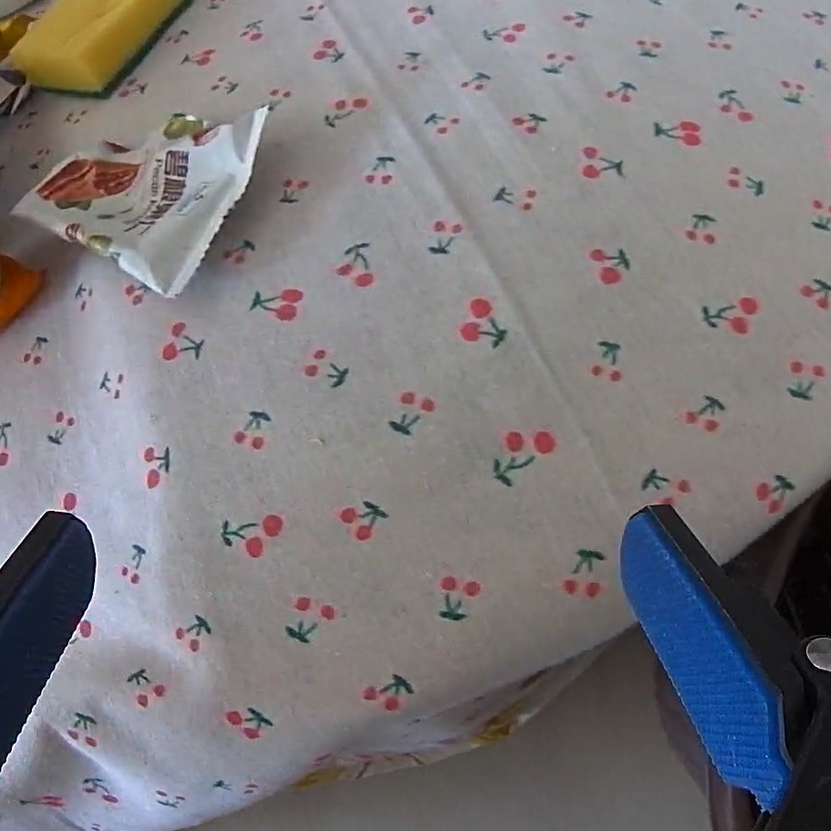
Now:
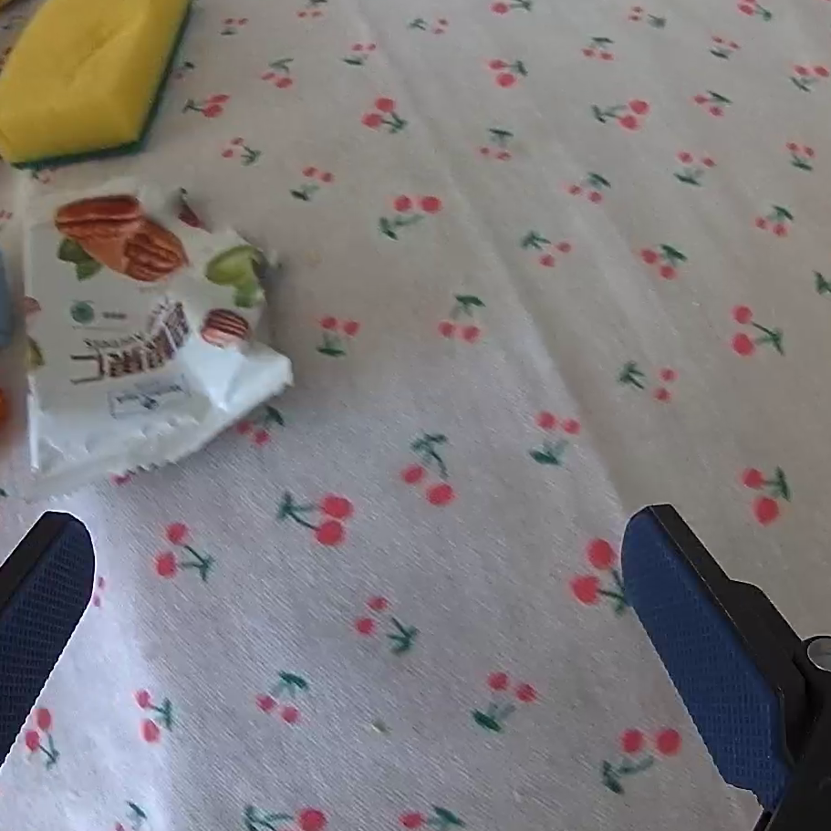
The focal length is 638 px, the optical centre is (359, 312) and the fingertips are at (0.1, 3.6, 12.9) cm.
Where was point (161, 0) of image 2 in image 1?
out of view
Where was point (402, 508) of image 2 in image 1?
[337, 291]
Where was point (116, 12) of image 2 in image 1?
out of view
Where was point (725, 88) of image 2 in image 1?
[590, 8]
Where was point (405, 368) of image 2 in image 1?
[341, 206]
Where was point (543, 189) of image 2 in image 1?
[442, 86]
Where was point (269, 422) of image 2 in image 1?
[245, 249]
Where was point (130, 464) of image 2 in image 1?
[143, 291]
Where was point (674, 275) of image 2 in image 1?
[537, 131]
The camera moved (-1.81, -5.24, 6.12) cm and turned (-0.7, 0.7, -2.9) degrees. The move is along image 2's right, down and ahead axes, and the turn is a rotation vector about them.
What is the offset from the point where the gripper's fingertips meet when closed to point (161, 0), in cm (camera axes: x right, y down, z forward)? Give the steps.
Match in image 1: out of view, so can't triangulate
Depth ≈ 21.3 cm
Right of the camera ≈ -7.5 cm
Down from the camera ≈ -11.8 cm
From the fingertips = (right, down, depth) - fingertips = (-7.5, -11.8, 21.3) - (0.1, 3.6, 12.9) = (-7.6, -15.4, 8.4) cm
Would the fingertips close on that exact spot? no
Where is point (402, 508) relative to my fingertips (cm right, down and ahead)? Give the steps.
Match in image 1: (337, 291)
Lens distortion: small
Corrected for the turn = (337, 291) rotated by (0.7, -0.7, 2.9) degrees = (330, 282)
Parallax in y = 282 - 508 = -226 px
Pixels from centre = 282 - 312 = -30 px
Depth = (focal length * move down - pixels from centre * move ahead) / parallax = (638 * (-5.24) - (-30) * 6.12) / (-226) = (-3343.12 - (-183.6)) / (-226) = -3159.52 / (-226) = 14.0 cm
Right of the camera ≈ 1.0 cm
Down from the camera ≈ 4.5 cm
From the fingertips = (right, down, depth) - fingertips = (1.0, 4.5, 14.0) - (0.1, 3.6, 12.9) = (0.9, 0.9, 1.1) cm
Would the fingertips close on that exact spot? maybe
